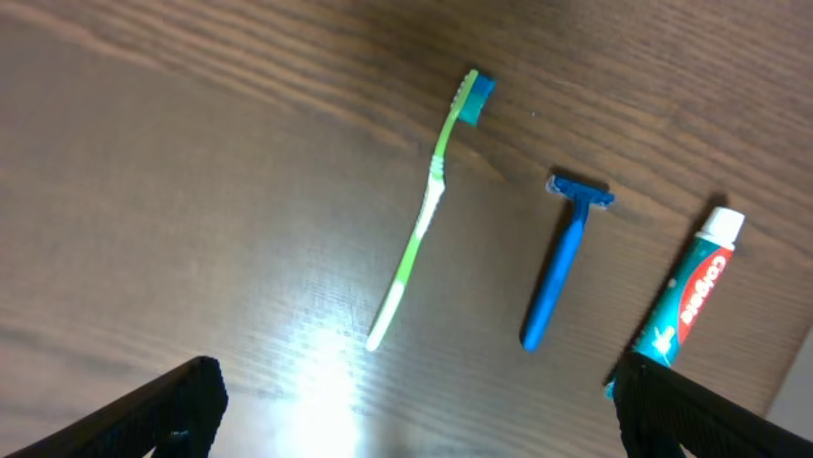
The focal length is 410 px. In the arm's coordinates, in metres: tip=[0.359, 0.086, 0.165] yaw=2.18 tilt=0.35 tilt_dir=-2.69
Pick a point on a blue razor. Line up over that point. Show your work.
Blue razor: pixel (586, 196)
Where the gripper would land: (392, 252)
Offset right in the picture ≈ 0.121 m
Offset up in the picture ≈ 0.037 m
Picture right, in the arm's axes = (cos(yaw), sin(yaw)) = (cos(2.18), sin(2.18)) = (-0.572, 0.820)
Picture up, in the arm's axes = (-sin(yaw), cos(yaw)) = (-0.820, -0.572)
Move = offset right × picture right + offset up × picture up = 0.121 × (-0.572, 0.820) + 0.037 × (-0.820, -0.572) = (-0.100, 0.078) m
Goal = tip + move = (0.359, 0.086) + (-0.100, 0.078) = (0.259, 0.164) m
Distance to move = √((-0.100)² + 0.078²) = 0.127 m
Lined up before moving (within 0.02 m)? 0.127 ≥ 0.02, so no
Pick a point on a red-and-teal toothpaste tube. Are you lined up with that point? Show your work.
Red-and-teal toothpaste tube: pixel (704, 262)
Where the gripper would land: (392, 252)
Offset right in the picture ≈ 0.199 m
Offset up in the picture ≈ -0.003 m
Picture right, in the arm's axes = (cos(yaw), sin(yaw)) = (cos(2.18), sin(2.18)) = (-0.572, 0.820)
Picture up, in the arm's axes = (-sin(yaw), cos(yaw)) = (-0.820, -0.572)
Move = offset right × picture right + offset up × picture up = 0.199 × (-0.572, 0.820) + (-0.003) × (-0.820, -0.572) = (-0.111, 0.165) m
Goal = tip + move = (0.359, 0.086) + (-0.111, 0.165) = (0.248, 0.251) m
Distance to move = √((-0.111)² + 0.165²) = 0.199 m
Lined up (within 0.02 m)? 0.199 ≥ 0.02, so no
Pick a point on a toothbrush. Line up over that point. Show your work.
Toothbrush: pixel (475, 89)
Where the gripper would land: (392, 252)
Offset right in the picture ≈ 0.050 m
Offset up in the picture ≈ 0.102 m
Picture right, in the arm's axes = (cos(yaw), sin(yaw)) = (cos(2.18), sin(2.18)) = (-0.572, 0.820)
Picture up, in the arm's axes = (-sin(yaw), cos(yaw)) = (-0.820, -0.572)
Move = offset right × picture right + offset up × picture up = 0.050 × (-0.572, 0.820) + 0.102 × (-0.820, -0.572) = (-0.112, -0.017) m
Goal = tip + move = (0.359, 0.086) + (-0.112, -0.017) = (0.247, 0.069) m
Distance to move = √((-0.112)² + (-0.017)²) = 0.113 m
Lined up before moving (within 0.02 m)? 0.113 ≥ 0.02, so no
